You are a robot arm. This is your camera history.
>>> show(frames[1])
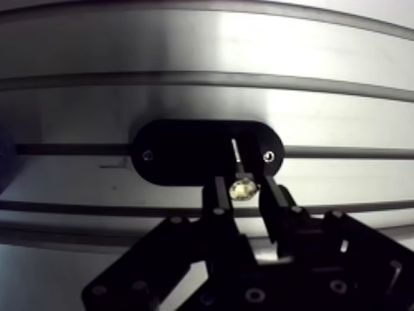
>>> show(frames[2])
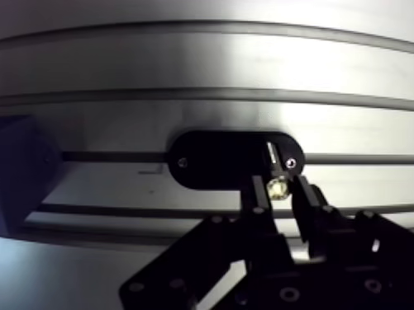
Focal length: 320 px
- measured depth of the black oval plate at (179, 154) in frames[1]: 20.8 centimetres
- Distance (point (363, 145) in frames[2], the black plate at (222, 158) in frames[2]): 12.0 centimetres
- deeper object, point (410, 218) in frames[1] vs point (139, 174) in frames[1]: point (410, 218) in frames[1]
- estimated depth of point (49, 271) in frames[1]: 23.9 centimetres
